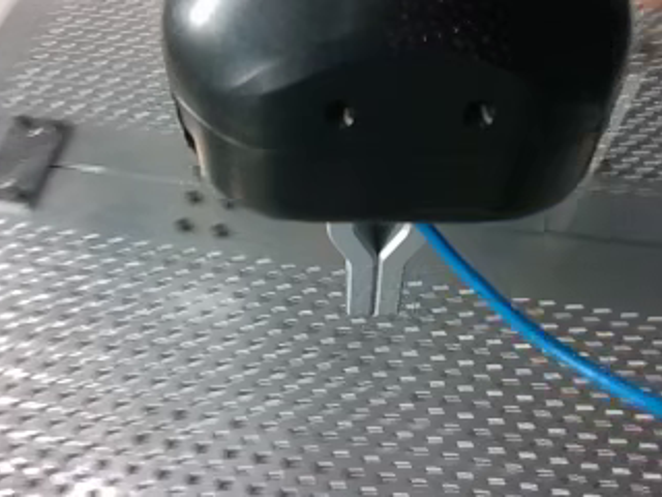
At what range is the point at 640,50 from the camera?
0.46 meters

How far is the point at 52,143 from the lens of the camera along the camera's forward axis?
55.9 centimetres

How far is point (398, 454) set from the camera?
410 mm

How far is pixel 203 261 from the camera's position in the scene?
494mm

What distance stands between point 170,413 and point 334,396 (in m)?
0.11

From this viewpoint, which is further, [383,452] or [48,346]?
[48,346]

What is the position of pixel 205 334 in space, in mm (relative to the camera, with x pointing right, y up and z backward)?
(-92, -63, -459)

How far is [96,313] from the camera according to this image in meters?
0.47

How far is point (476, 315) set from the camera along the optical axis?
0.47m

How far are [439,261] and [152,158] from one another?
0.873 ft

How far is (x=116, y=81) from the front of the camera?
611 millimetres

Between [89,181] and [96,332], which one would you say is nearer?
[96,332]

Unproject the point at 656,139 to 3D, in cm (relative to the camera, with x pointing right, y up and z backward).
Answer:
(29.5, 9.8, -57.6)

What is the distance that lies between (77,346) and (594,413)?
0.37m

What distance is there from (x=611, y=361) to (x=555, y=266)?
0.09 meters

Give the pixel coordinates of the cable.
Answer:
(565,357)

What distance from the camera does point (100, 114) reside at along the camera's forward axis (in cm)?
58.5

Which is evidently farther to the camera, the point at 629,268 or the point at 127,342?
the point at 629,268
